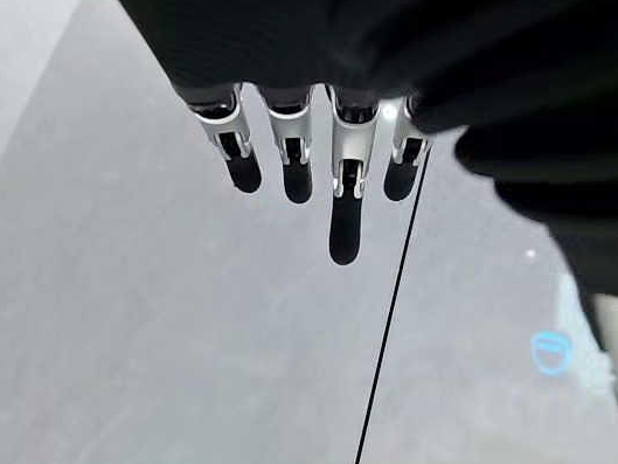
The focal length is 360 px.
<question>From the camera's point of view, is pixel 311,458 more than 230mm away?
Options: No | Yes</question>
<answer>Yes</answer>
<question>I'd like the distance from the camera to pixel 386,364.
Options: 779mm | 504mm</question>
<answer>504mm</answer>
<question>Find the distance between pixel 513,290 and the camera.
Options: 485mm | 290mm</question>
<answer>485mm</answer>
